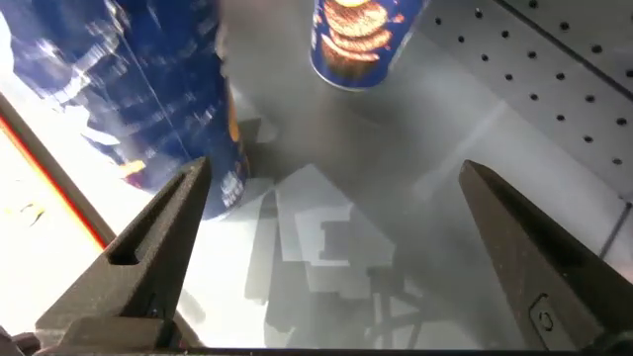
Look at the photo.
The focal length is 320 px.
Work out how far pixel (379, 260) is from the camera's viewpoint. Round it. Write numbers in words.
twenty-two centimetres

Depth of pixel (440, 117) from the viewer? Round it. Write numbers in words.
twenty-six centimetres

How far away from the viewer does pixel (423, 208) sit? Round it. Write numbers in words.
twenty-three centimetres

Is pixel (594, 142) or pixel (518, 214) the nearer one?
pixel (518, 214)

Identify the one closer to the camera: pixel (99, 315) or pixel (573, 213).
pixel (99, 315)

